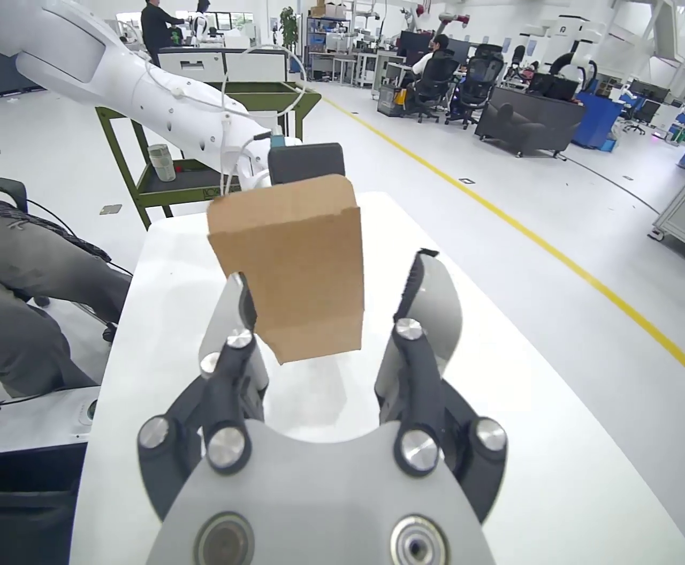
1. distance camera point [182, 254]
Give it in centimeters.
50.9
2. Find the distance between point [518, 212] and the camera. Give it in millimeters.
2015
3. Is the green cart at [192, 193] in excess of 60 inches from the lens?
no
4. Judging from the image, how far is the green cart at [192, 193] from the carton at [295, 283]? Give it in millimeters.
1024
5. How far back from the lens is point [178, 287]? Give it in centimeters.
45.0
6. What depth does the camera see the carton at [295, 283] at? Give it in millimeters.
181
